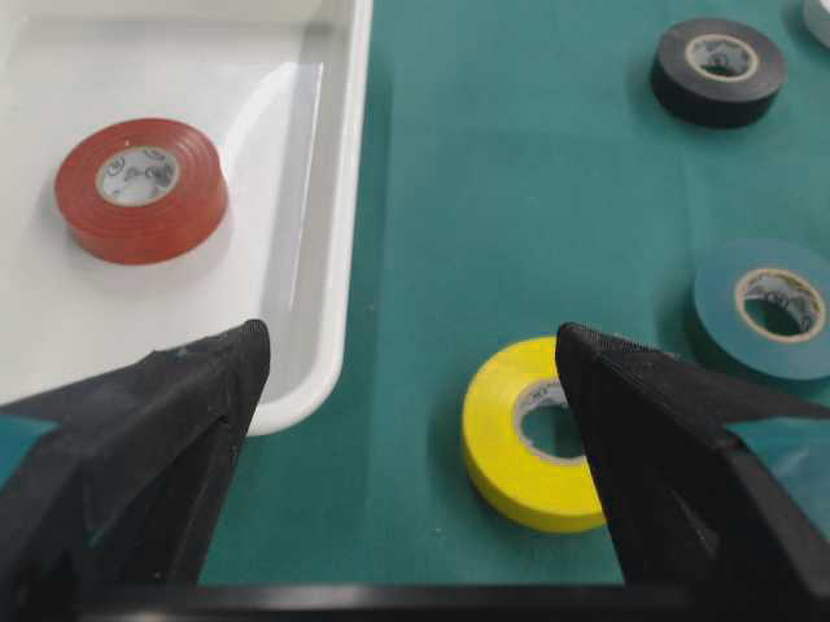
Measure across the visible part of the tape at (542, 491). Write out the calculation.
Actual size ≈ 6.9 cm
Opposite edges: (497, 354), (546, 530)
Size in the image = √((546 - 497)² + (530 - 354)²) = 183 px
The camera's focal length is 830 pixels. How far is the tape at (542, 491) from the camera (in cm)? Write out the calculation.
Depth = focal length · actual size / size in the image = 830 · 6.9 / 183 = 31.3 cm
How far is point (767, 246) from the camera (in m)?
0.36
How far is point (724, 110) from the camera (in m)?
0.42
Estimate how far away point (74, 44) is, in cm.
45.3
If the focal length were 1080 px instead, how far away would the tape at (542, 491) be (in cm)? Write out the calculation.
Depth = focal length · actual size / size in the image = 1080 · 6.9 / 183 = 40.7 cm
